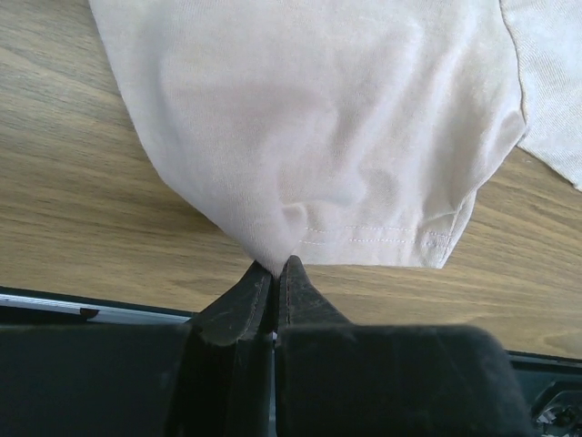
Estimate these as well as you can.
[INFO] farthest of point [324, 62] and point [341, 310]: point [341, 310]
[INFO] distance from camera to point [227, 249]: 6.6 in
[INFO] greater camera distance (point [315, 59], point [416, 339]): point [315, 59]
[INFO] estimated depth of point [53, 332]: 1.3 in
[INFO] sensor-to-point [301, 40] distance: 5.1 in
